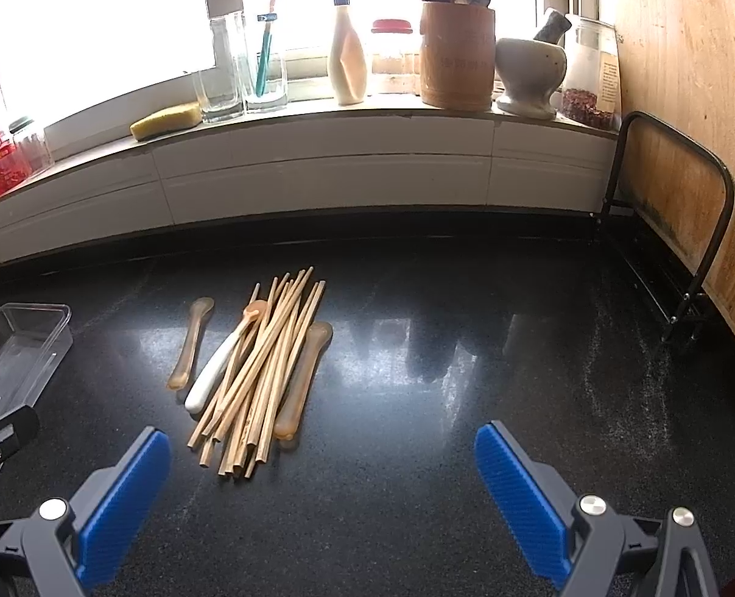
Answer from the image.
What is the true 3D distance from pixel (103, 105) to pixel (365, 265)? (in cm)
48.7cm

distance camera pixel (500, 435)
(in cm)
10.7cm

How far back from the lens is pixel (456, 233)? (in cm)
51.2cm

Depth of pixel (426, 297) from the viewer? (in cm)
41.7cm

What's the distance from my viewpoint to pixel (164, 261)? (in cm)
48.9cm

Length of the straight line joining pixel (426, 297) and pixel (456, 233)? (in cm)
14.4cm

Distance from pixel (513, 210) to pixel (164, 261)? (in cm)
51.1cm

i need the depth for pixel (103, 105)
(in cm)
42.2cm

